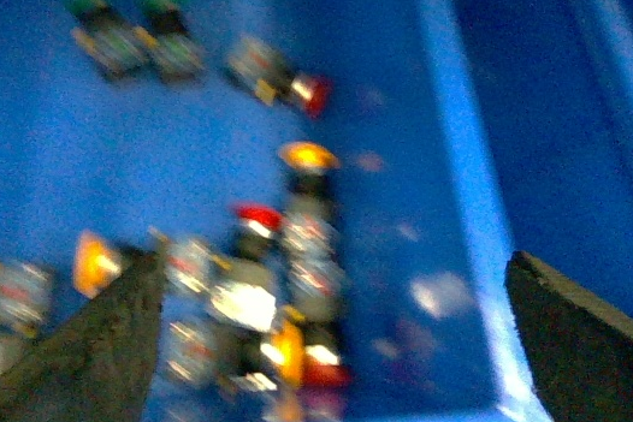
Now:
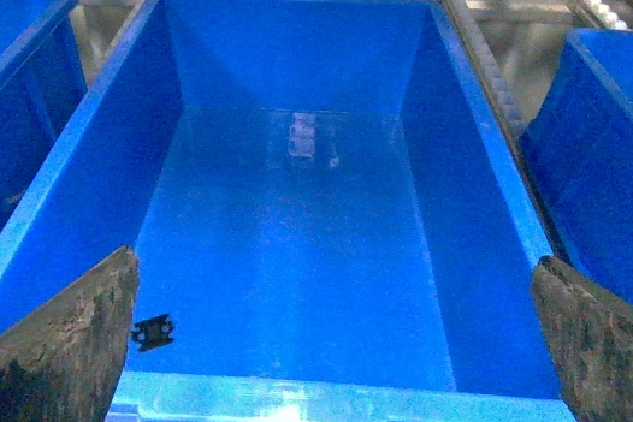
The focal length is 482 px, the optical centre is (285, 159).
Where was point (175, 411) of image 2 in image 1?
out of view
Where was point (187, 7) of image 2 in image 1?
out of view
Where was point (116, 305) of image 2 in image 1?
on the gripper
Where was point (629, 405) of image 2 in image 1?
on the gripper
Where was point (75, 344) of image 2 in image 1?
on the gripper
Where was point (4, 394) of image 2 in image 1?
on the gripper
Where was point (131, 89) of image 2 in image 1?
out of view
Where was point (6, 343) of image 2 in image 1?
on the gripper
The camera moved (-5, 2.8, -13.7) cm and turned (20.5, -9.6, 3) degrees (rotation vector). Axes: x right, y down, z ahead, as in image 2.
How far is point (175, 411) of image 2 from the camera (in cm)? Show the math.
Match in image 1: out of view, so can't triangulate
Estimated depth ≈ 21.4 cm
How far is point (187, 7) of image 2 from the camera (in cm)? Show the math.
Match in image 1: out of view, so can't triangulate
Estimated depth ≈ 62.8 cm
